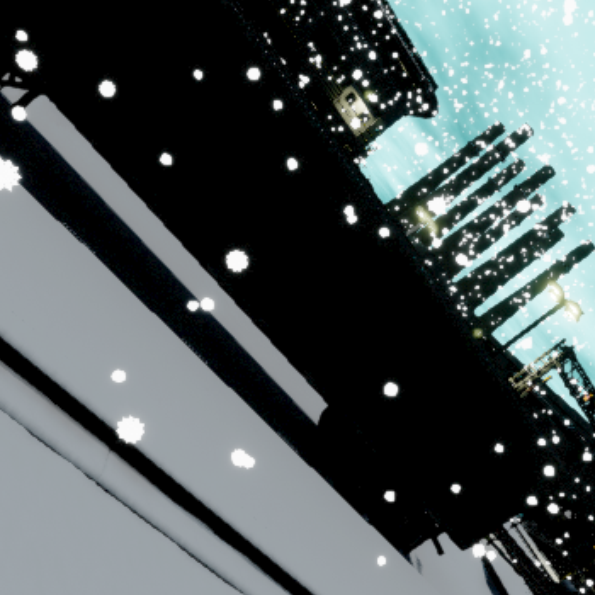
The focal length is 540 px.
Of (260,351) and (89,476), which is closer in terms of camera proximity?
(89,476)

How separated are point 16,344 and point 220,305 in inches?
328

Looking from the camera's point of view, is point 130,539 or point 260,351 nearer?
point 130,539

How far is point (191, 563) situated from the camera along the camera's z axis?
5023 millimetres

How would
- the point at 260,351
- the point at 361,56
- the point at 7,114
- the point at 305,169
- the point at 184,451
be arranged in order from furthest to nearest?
1. the point at 361,56
2. the point at 260,351
3. the point at 7,114
4. the point at 305,169
5. the point at 184,451

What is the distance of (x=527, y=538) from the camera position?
1689 inches

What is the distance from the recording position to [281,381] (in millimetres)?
12910

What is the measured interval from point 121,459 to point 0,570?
5.45 feet

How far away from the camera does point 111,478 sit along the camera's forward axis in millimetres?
4761

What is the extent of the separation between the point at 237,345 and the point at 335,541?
206 inches

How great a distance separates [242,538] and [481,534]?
24.5 feet

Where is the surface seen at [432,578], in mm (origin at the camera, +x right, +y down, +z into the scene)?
(3194, 6614, 12370)

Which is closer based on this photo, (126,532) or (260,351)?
(126,532)

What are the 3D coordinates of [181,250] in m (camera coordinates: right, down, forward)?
(-2.67, -1.06, 12.94)

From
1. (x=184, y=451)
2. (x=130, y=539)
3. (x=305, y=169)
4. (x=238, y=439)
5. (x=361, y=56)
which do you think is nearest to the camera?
(x=130, y=539)

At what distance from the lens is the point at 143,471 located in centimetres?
518

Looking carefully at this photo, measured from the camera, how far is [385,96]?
38.7 m

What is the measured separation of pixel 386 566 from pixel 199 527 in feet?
15.1

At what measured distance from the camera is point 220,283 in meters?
8.80

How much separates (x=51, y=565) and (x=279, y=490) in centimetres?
374

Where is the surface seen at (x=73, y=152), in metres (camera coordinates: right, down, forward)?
(-4.46, -2.91, 11.41)

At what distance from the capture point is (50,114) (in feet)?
38.7

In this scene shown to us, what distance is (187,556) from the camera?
16.6 ft
